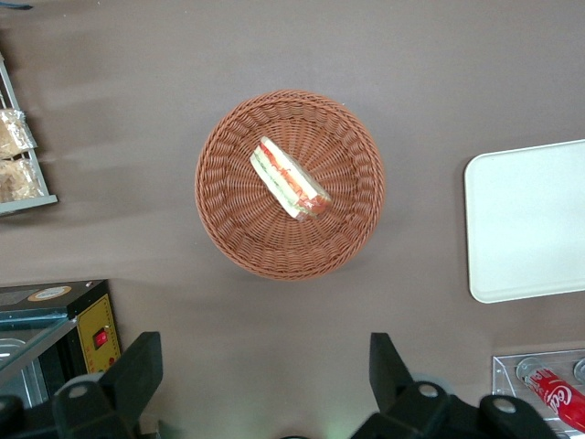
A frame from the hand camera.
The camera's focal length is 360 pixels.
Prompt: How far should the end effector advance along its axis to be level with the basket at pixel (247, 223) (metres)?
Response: The along-axis distance from the fingertips to the basket at pixel (247, 223) works out to 0.442 m.

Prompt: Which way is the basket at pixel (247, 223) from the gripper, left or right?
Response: To center on the basket at pixel (247, 223), the arm must translate left.

